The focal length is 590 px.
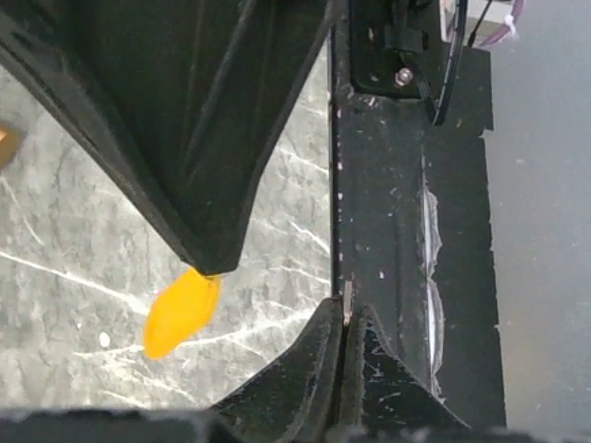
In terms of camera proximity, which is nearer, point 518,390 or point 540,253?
point 518,390

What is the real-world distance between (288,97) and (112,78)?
4.3cm

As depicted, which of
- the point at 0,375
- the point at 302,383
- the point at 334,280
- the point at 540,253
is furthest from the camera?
the point at 540,253

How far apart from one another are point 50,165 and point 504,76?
32.5cm

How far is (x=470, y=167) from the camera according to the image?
41.9 centimetres

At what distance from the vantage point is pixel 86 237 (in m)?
0.356

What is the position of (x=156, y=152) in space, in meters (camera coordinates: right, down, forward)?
(-0.030, -0.015, 0.134)

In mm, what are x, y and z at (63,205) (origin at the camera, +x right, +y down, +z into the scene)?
(-131, -9, 357)

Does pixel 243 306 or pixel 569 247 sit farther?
pixel 569 247

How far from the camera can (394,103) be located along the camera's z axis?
41.7cm

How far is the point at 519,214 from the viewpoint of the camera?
1.379ft

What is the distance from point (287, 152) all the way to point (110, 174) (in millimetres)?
260

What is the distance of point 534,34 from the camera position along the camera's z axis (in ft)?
1.518

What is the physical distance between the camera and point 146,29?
0.121m

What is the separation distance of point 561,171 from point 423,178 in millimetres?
123

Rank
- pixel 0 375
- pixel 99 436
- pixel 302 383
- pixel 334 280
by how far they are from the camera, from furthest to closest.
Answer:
pixel 334 280 → pixel 0 375 → pixel 302 383 → pixel 99 436

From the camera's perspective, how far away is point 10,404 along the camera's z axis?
328 mm

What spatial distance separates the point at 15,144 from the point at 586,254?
39.1 centimetres

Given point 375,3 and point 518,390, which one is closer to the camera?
point 518,390

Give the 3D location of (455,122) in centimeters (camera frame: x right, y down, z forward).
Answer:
(11.9, -7.3, 42.4)

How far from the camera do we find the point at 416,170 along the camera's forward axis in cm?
40.8

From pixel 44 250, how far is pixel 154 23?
26.0 cm

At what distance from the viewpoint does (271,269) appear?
0.374 m
